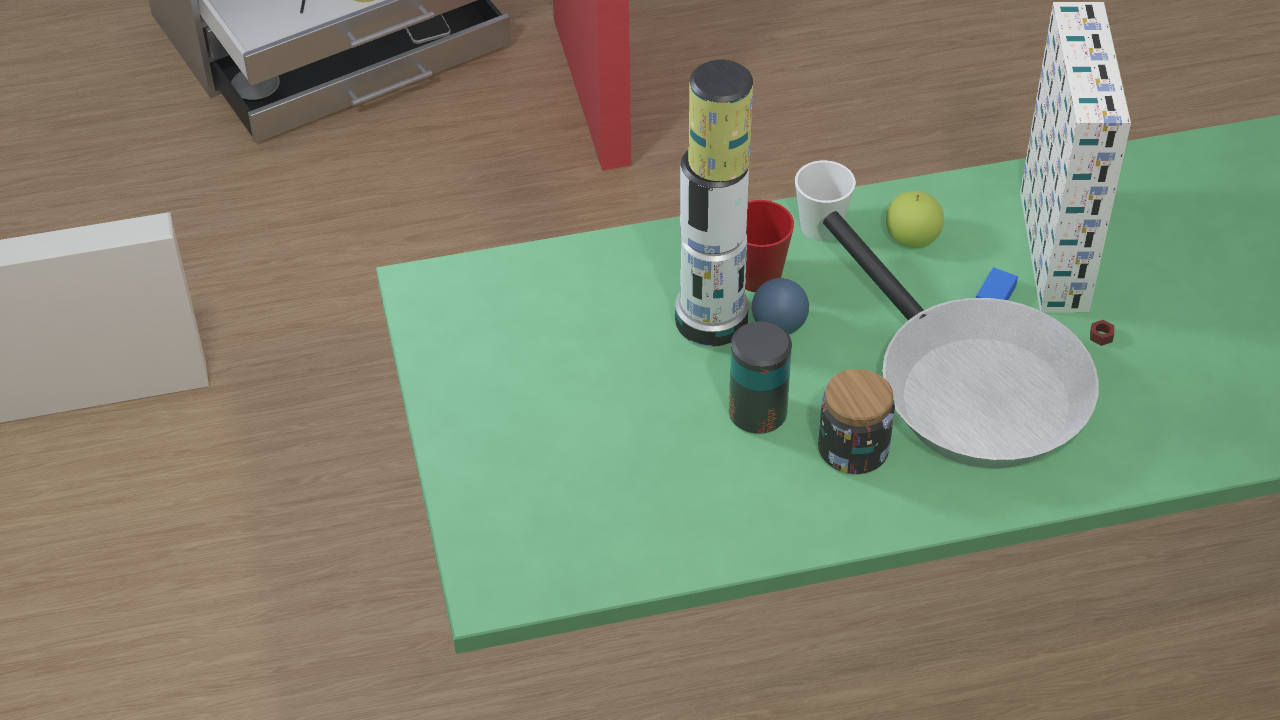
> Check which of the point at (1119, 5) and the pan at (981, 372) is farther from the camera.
point at (1119, 5)
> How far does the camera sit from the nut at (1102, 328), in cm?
252
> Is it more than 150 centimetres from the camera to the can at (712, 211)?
Yep
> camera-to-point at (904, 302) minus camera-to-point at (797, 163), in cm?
-140
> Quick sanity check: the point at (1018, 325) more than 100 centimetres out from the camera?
Yep
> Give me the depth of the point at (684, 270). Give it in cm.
244
